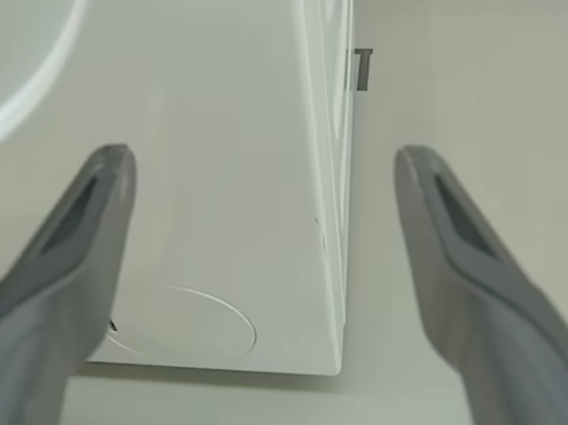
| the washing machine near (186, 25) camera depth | 27.5 centimetres. |
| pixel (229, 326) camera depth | 44.8 centimetres. |
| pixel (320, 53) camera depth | 32.6 centimetres. |
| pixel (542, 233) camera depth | 59.0 centimetres. |
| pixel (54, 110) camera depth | 31.5 centimetres. |
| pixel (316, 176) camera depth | 34.0 centimetres. |
